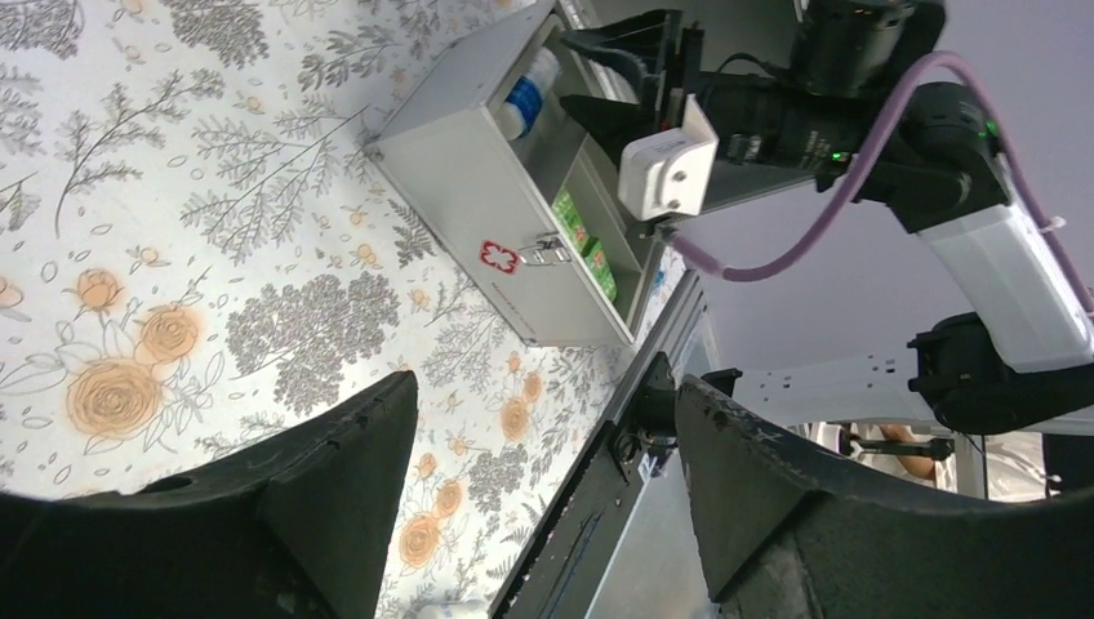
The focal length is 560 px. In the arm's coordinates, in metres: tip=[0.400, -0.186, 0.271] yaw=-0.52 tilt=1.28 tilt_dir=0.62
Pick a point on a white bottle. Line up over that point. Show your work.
White bottle: pixel (521, 106)
Where the gripper would land: (161, 399)
Offset right in the image ≈ 0.160 m
Offset up in the image ≈ 0.210 m
Image right, in the arm's axes = (cos(yaw), sin(yaw)) = (cos(-0.52), sin(-0.52)) = (0.868, -0.497)
Image up, in the arm's axes = (-sin(yaw), cos(yaw)) = (0.497, 0.868)
Move = offset right × image right + offset up × image up = 0.160 × (0.868, -0.497) + 0.210 × (0.497, 0.868) = (0.243, 0.103) m
Target = tip + move = (0.400, -0.186) + (0.243, 0.103) = (0.643, -0.083) m
Distance to move = √(0.243² + 0.103²) = 0.264 m
Lined up before moving (within 0.02 m)? 0.264 ≥ 0.02, so no
